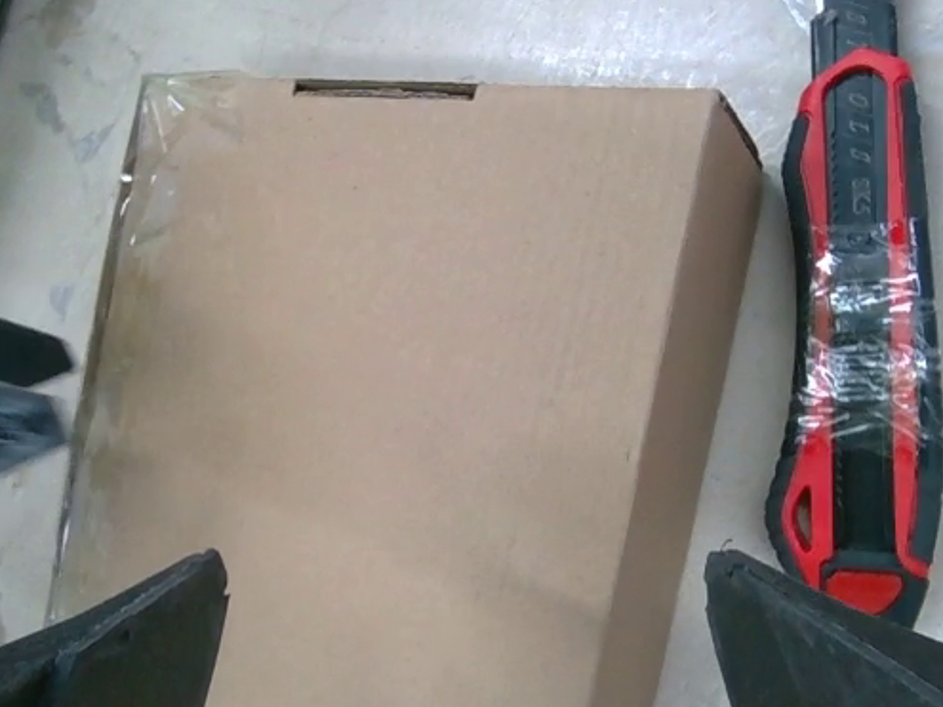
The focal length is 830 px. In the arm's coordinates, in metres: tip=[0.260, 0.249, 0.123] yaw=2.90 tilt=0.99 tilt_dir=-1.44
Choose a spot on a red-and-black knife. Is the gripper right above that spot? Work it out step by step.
Red-and-black knife: at (856, 492)
Going straight down, the gripper lands at: (562, 527)
Gap right in the picture ≈ 0.057 m
Gap up in the picture ≈ 0.007 m
Picture right, in the arm's axes = (cos(yaw), sin(yaw)) = (cos(2.90), sin(2.90)) = (-0.971, 0.239)
Picture up, in the arm's axes = (-sin(yaw), cos(yaw)) = (-0.239, -0.971)
Move = gap right × picture right + gap up × picture up = 0.057 × (-0.971, 0.239) + 0.007 × (-0.239, -0.971) = (-0.057, 0.007) m
New position = tip + move = (0.260, 0.249) + (-0.057, 0.007) = (0.203, 0.256) m
Length of the move = √((-0.057)² + 0.007²) = 0.057 m
Lined up (within 0.02 m)? 0.057 ≥ 0.02, so no
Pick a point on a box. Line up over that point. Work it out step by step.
Box: at (429, 263)
Going straight down, the gripper lands at: (562, 527)
Gap right in the picture ≈ -0.034 m
Gap up in the picture ≈ 0.064 m
Picture right, in the arm's axes = (cos(yaw), sin(yaw)) = (cos(2.90), sin(2.90)) = (-0.971, 0.239)
Picture up, in the arm's axes = (-sin(yaw), cos(yaw)) = (-0.239, -0.971)
Move = gap right × picture right + gap up × picture up = -0.034 × (-0.971, 0.239) + 0.064 × (-0.239, -0.971) = (0.018, -0.070) m
New position = tip + move = (0.260, 0.249) + (0.018, -0.070) = (0.278, 0.179) m
Length of the move = √(0.018² + (-0.070)²) = 0.072 m
Already lined up (within 0.02 m)? 0.072 ≥ 0.02, so no
